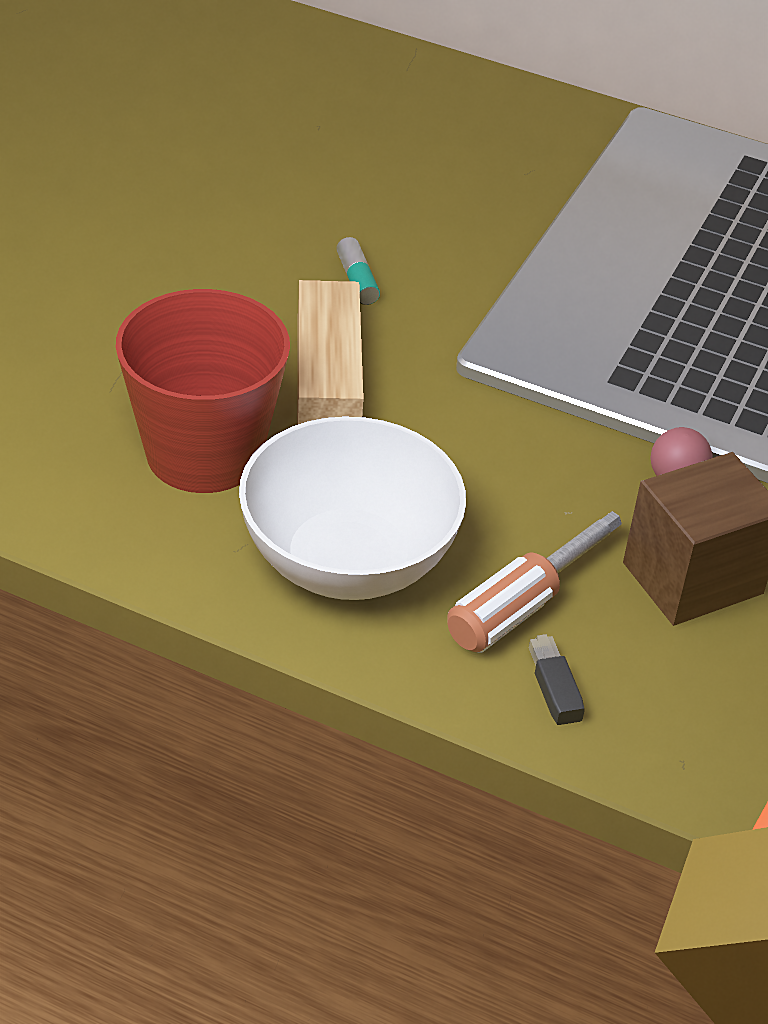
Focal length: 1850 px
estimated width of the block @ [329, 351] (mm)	36
